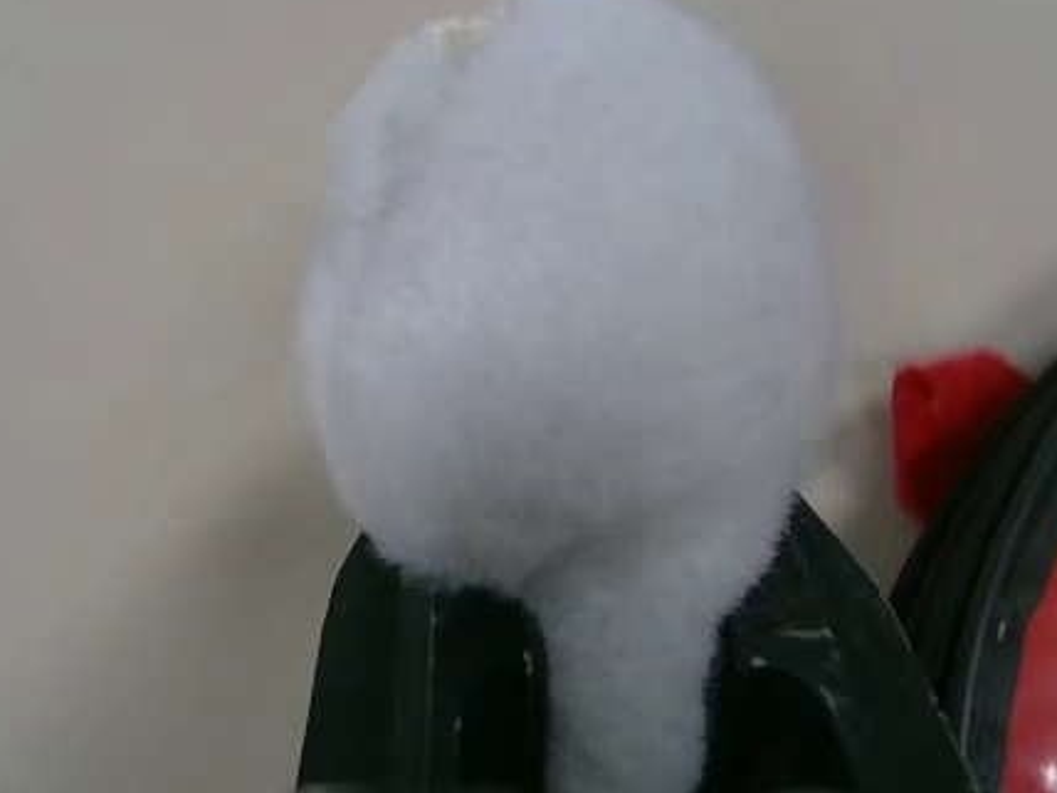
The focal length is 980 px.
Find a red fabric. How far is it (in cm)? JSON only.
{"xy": [947, 401], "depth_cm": 14.1}
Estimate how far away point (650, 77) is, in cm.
6.6
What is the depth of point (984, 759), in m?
0.113
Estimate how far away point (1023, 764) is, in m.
0.114
